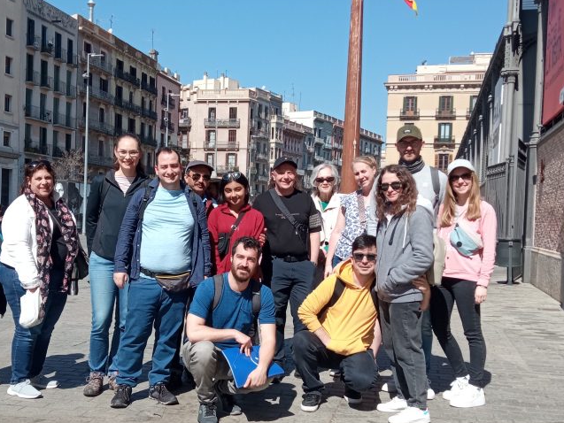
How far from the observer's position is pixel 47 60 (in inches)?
2287

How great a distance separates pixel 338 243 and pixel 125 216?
1.92 m

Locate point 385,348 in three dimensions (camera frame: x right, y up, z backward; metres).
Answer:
(0.75, -0.99, -5.79)

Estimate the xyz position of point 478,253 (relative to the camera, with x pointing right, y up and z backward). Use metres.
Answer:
(1.46, -0.31, -5.98)

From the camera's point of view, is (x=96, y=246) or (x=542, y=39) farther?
(x=542, y=39)

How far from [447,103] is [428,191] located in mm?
72285

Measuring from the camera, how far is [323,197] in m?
7.59

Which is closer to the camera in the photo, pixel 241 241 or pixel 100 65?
pixel 241 241

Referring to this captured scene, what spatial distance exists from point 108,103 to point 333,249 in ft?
210

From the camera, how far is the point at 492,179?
71.0 ft

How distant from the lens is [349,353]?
5661 mm

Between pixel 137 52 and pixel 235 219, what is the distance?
70538mm

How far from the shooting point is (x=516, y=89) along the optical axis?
23.2 m

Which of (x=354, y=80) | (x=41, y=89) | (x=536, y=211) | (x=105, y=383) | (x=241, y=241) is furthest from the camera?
(x=41, y=89)

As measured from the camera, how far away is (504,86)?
23.8 m

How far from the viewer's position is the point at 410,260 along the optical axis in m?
5.29

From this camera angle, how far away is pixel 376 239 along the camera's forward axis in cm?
578

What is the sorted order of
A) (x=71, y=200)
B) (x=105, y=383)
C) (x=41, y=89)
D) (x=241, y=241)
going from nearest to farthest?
(x=241, y=241), (x=105, y=383), (x=71, y=200), (x=41, y=89)

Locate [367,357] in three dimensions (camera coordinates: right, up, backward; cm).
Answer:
(61, -104, -563)

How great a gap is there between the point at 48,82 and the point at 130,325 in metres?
56.0

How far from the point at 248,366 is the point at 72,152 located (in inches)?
2280

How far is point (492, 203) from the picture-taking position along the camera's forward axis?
21234 millimetres

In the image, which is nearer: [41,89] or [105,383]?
[105,383]
